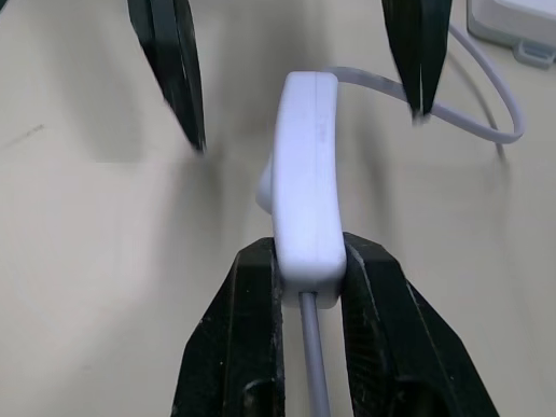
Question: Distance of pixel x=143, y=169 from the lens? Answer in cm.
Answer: 18.4 cm.

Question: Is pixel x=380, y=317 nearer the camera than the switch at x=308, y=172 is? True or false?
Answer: True.

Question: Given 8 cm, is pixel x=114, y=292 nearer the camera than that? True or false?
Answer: False.

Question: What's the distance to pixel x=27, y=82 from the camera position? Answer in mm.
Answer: 195 mm.

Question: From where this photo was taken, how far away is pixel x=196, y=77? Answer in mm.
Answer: 122 mm.

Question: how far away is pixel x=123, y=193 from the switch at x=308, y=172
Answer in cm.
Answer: 10.9 cm.

